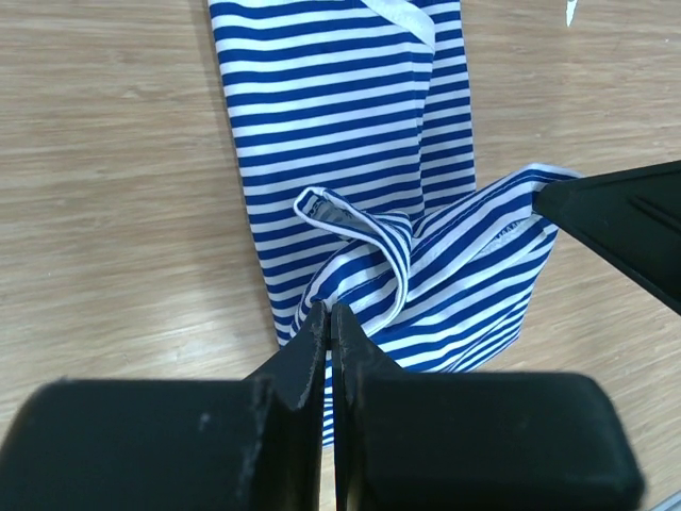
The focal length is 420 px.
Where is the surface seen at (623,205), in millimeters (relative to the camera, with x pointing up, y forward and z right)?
(20, 160, 109)

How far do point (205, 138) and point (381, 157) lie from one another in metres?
0.093

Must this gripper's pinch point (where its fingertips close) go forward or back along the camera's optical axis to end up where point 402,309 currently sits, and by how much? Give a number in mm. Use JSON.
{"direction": "forward", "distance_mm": 29}

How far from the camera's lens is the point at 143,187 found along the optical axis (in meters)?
0.202

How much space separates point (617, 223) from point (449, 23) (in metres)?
0.152

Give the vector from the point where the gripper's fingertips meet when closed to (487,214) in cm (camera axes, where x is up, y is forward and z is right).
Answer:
(3.7, 3.1, 6.6)

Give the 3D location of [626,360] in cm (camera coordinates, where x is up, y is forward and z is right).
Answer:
(-9.8, 39.7, 27.3)

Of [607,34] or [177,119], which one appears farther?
[607,34]

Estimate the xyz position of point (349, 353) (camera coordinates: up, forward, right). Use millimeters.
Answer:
(-22, 94, 2)

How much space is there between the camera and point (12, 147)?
17.9 centimetres

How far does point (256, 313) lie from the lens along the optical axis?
0.237 m

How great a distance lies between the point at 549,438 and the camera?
31 millimetres

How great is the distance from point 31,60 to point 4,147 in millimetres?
39

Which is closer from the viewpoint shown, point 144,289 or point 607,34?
point 144,289

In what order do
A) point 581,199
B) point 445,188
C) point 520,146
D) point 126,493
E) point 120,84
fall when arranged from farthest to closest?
1. point 520,146
2. point 445,188
3. point 120,84
4. point 581,199
5. point 126,493

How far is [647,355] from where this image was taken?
16.14 inches

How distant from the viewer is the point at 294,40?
7.97 inches

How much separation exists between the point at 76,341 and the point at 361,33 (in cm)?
20.9

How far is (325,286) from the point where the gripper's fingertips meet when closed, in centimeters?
1.2

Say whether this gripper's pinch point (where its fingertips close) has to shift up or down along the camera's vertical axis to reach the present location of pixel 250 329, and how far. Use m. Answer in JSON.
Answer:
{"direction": "down", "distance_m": 0.022}

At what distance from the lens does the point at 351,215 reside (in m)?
0.171

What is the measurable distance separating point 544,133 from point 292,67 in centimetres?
19.8

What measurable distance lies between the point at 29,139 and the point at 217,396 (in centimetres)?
20.5

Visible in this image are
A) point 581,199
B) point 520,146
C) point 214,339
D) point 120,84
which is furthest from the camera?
point 520,146

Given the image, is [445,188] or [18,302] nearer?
[18,302]

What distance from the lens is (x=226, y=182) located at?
0.715 ft

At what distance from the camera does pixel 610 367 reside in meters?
0.388
